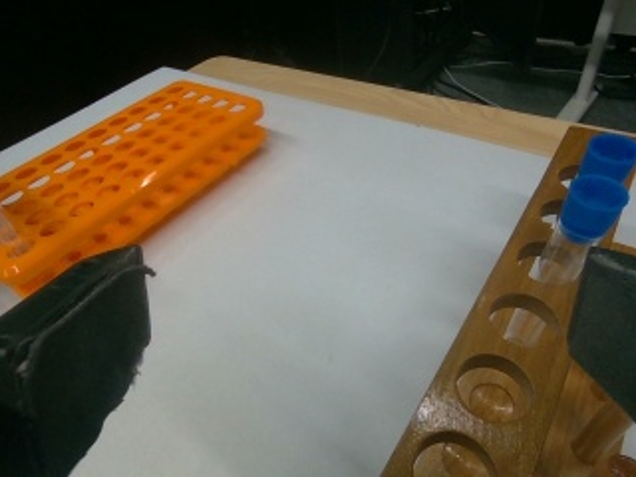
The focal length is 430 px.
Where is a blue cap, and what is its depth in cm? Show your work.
Position in the image: (597, 199)
Edge pixels: (579, 241), (605, 177)
Apparent size = √((605 − 579)² + (241 − 177)²) = 69 px
True size ≈ 2.2 cm
Depth = focal length × true size ÷ apparent size = 430 × 2.2 ÷ 69 = 13.7 cm
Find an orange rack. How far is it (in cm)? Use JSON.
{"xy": [86, 197], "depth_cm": 31.1}
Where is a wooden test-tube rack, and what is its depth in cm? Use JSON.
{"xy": [511, 400], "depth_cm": 19.9}
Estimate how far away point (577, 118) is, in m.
1.439
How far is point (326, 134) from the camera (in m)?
0.419
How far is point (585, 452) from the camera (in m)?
0.175
